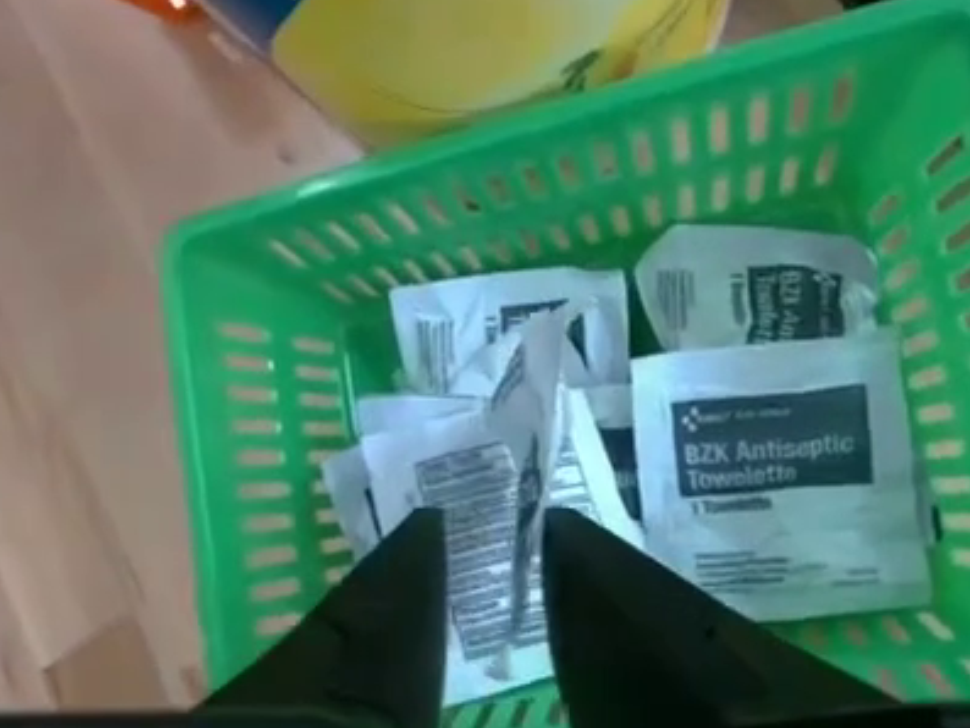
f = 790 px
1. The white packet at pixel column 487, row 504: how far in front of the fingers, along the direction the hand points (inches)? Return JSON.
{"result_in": 1.6}
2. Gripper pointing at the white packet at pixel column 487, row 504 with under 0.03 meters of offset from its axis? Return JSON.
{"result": true}
